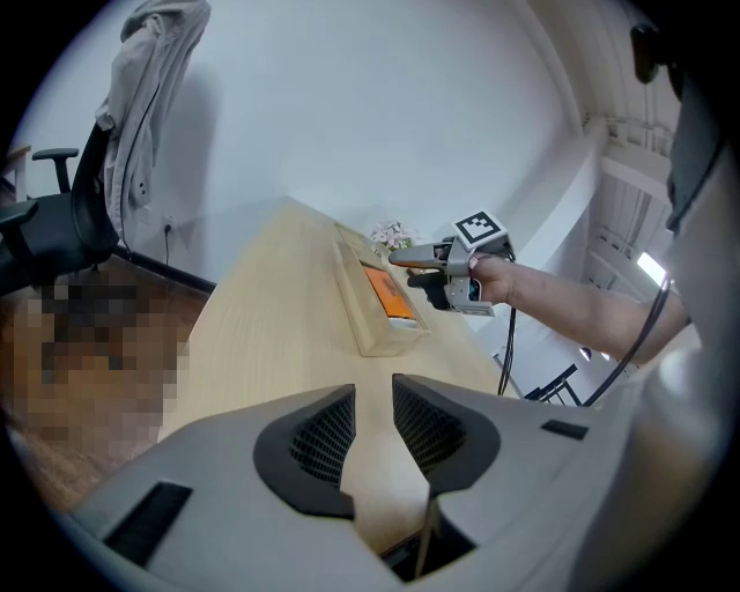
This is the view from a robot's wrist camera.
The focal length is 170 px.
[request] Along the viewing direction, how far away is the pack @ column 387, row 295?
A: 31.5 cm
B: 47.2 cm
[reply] A
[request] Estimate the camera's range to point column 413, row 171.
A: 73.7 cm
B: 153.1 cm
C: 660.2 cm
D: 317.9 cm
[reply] A
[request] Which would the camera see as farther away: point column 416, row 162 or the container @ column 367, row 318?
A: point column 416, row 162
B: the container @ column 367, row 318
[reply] A
